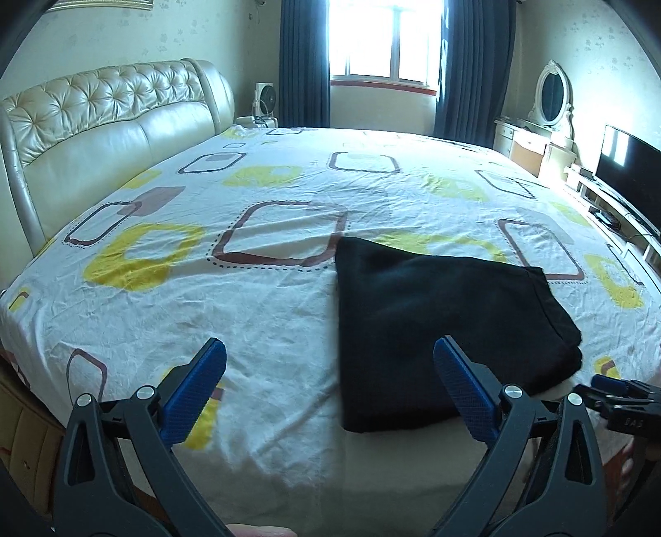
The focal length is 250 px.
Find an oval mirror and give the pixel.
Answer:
(550,95)

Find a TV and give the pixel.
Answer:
(632,165)

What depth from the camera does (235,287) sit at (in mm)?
325

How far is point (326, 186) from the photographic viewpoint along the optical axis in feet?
1.987

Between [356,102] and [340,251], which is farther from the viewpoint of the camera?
[356,102]

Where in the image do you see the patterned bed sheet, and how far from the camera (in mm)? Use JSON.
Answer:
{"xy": [207, 289], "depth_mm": 318}

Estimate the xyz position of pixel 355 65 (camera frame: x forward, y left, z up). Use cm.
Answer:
(234.6, -31.1, 242.0)

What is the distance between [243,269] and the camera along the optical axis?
35.6cm

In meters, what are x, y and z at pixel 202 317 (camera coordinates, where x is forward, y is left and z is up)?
(0.281, 0.156, -0.062)

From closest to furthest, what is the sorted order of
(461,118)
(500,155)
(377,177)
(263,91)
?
1. (377,177)
2. (500,155)
3. (263,91)
4. (461,118)

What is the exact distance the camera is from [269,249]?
1.291ft

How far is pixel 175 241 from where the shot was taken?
0.415 metres

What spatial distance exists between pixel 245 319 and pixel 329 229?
22.7 cm

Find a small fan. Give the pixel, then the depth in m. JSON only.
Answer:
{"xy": [267, 101], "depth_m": 2.175}

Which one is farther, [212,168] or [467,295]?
[212,168]

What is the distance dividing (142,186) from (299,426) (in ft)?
2.896

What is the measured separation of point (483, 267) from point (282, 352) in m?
0.266

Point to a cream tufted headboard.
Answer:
[103, 120]

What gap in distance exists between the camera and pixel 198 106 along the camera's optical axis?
1.085 metres

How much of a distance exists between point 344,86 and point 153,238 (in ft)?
9.660

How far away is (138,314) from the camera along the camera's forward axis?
27.2 cm

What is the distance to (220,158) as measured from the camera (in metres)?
0.855
